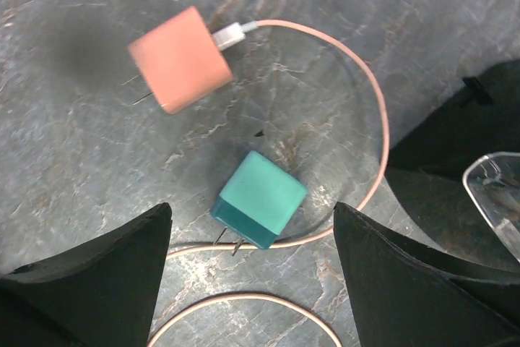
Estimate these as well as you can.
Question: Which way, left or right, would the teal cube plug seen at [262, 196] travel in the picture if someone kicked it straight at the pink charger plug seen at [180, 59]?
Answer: left

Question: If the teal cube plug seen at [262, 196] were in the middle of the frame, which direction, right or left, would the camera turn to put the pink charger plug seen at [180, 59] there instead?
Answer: left

